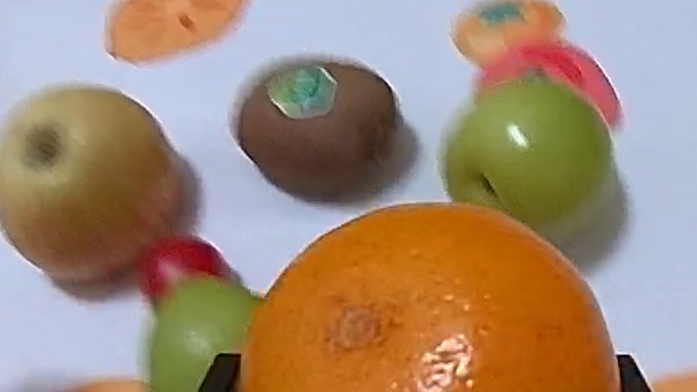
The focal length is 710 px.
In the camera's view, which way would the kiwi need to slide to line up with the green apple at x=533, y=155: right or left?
right

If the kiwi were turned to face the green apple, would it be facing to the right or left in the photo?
right

